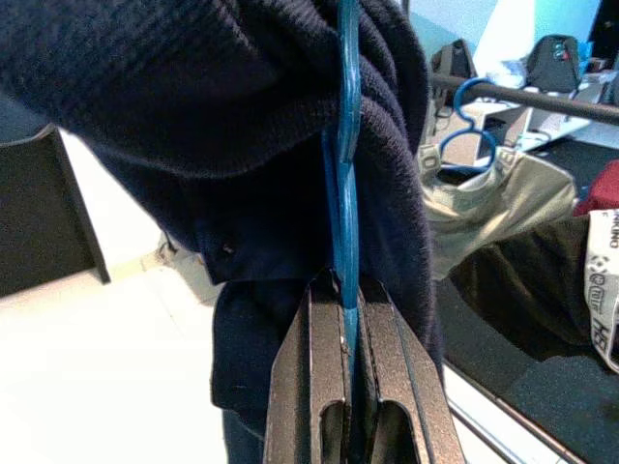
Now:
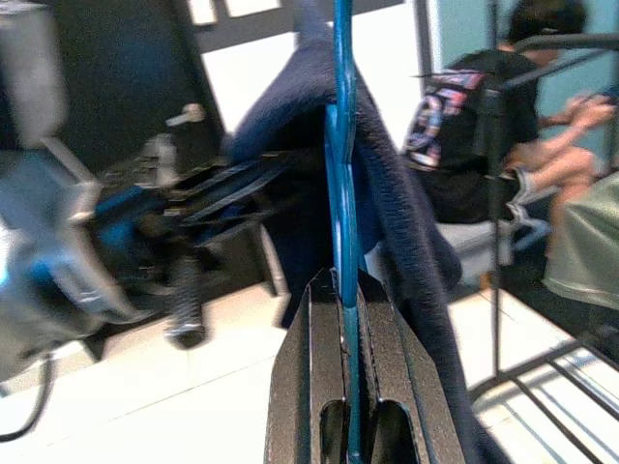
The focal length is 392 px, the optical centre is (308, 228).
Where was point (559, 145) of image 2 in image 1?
hidden
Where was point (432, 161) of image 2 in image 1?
hidden
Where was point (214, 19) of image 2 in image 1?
out of view
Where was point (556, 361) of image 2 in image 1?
hidden
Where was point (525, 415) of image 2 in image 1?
hidden
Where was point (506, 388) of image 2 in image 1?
hidden
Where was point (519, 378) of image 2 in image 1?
hidden
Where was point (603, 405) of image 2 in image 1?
hidden
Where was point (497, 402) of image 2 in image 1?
hidden
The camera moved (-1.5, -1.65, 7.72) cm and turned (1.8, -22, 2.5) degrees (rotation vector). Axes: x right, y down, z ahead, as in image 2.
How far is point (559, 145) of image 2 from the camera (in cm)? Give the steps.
Same point in image 1: hidden, so can't triangulate
Depth by eye ≈ 98.0 cm
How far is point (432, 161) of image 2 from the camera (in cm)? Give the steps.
Same point in image 1: hidden, so can't triangulate
Depth by eye ≈ 101.7 cm
